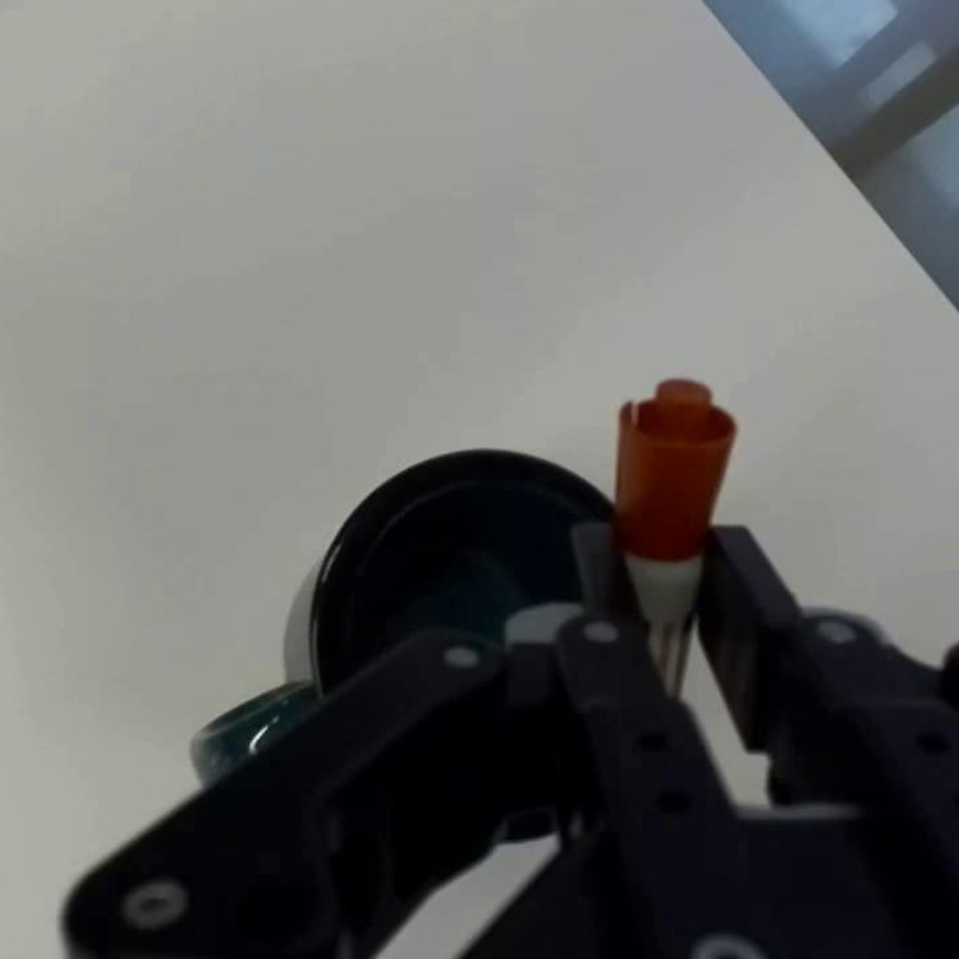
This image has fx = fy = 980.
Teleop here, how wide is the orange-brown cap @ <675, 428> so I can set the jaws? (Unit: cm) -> I'd say 1.7 centimeters.
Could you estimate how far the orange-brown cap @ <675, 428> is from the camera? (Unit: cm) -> I'd estimate 15.9 centimeters.
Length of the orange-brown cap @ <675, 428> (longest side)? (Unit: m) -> Around 0.030 meters, longest side.
